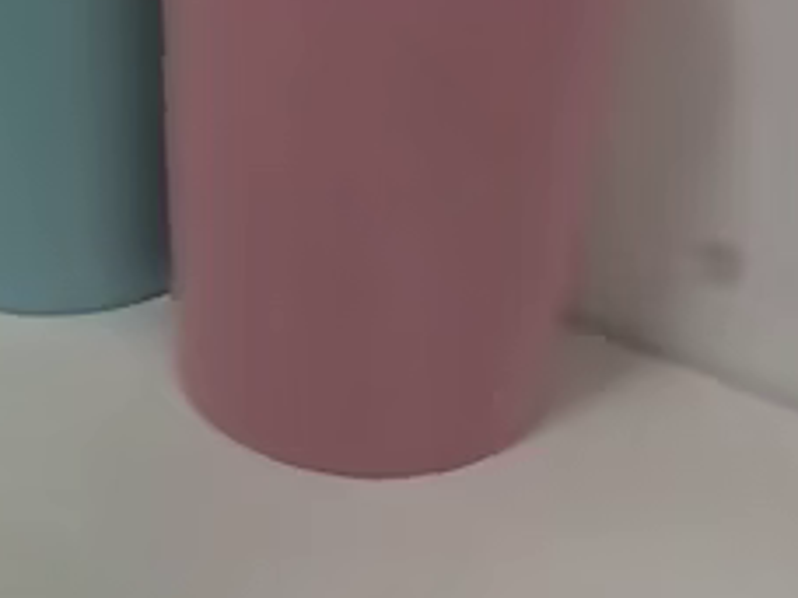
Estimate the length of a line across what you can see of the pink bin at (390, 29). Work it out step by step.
Physical span ≈ 14.1 cm
Opposite edges: (169, 106), (600, 106)
Apparent span = 600 − 169 = 431 px
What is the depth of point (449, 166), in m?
0.426
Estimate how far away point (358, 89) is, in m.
0.412
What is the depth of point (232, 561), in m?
0.464
